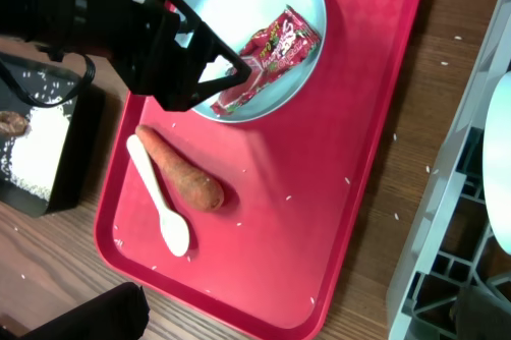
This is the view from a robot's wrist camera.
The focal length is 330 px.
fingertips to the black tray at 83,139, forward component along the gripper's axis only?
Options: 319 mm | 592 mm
319 mm
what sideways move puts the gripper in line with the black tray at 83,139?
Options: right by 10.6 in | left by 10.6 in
left by 10.6 in
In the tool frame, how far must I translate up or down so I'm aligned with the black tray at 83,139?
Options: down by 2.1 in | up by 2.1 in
down by 2.1 in
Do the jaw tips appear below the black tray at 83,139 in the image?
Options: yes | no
yes
